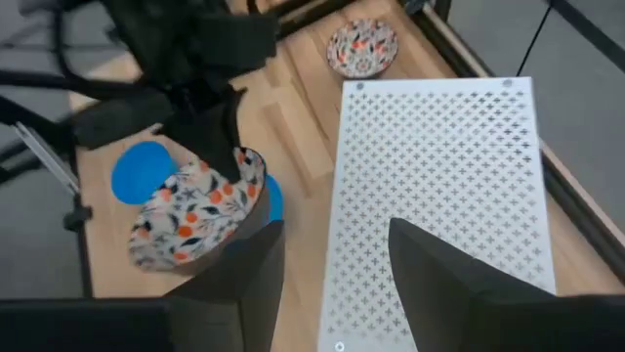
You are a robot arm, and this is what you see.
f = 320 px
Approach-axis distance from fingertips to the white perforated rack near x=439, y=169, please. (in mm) 234 mm
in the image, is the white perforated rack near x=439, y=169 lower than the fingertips no
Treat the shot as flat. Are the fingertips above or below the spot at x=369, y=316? above
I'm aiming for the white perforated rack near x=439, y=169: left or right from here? right
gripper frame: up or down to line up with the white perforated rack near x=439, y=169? down
